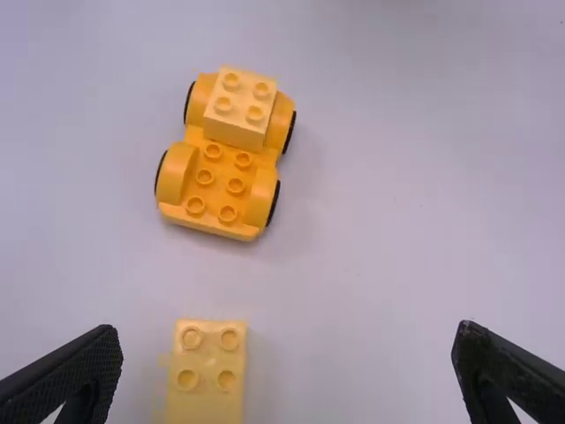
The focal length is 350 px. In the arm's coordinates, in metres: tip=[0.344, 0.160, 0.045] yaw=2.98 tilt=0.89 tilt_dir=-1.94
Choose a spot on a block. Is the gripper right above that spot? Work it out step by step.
Block: at (238, 110)
Where the gripper would land: (250, 351)
Offset right in the image ≈ -0.014 m
Offset up in the image ≈ 0.114 m
Image right, in the arm's axes = (cos(yaw), sin(yaw)) = (cos(2.98), sin(2.98)) = (-0.987, 0.161)
Image up, in the arm's axes = (-sin(yaw), cos(yaw)) = (-0.161, -0.987)
Move = offset right × image right + offset up × image up = -0.014 × (-0.987, 0.161) + 0.114 × (-0.161, -0.987) = (-0.005, -0.115) m
Target = tip + move = (0.344, 0.160) + (-0.005, -0.115) = (0.339, 0.045) m
Distance to move = √((-0.005)² + (-0.115)²) = 0.115 m
Lined up (within 0.02 m)? 0.115 ≥ 0.02, so no
